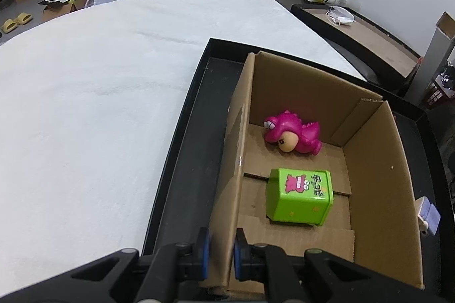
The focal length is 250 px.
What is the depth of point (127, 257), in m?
0.087
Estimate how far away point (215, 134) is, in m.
0.272
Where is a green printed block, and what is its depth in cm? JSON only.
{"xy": [297, 197], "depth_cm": 19.2}
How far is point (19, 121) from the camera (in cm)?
24.6
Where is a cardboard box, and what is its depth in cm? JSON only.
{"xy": [377, 166], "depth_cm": 20.3}
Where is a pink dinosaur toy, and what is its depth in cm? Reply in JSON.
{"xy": [292, 134], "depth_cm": 23.8}
